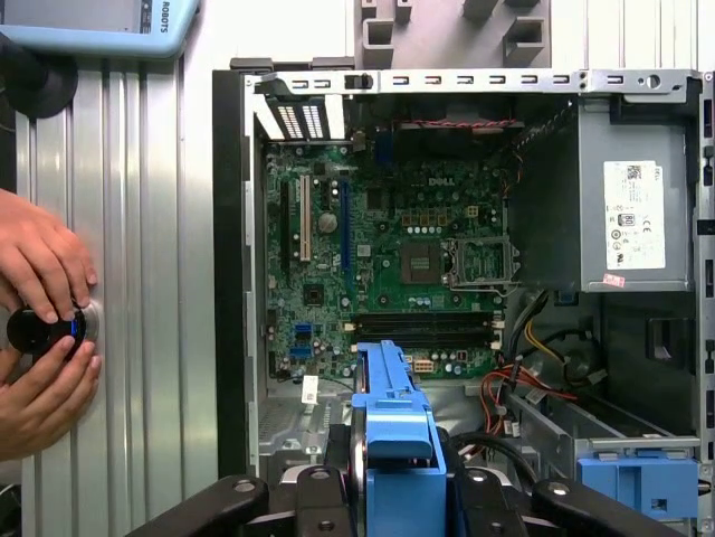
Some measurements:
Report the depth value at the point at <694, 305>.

Depth: 32 cm.

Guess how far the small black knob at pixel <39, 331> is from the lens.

The small black knob at pixel <39, 331> sits about 42 cm away.

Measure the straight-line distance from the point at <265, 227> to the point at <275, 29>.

My estimate is 22 cm.

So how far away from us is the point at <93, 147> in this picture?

About 47 cm.

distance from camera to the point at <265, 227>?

I'd estimate 45 cm.

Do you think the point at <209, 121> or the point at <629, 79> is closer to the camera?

The point at <629, 79> sits closer.

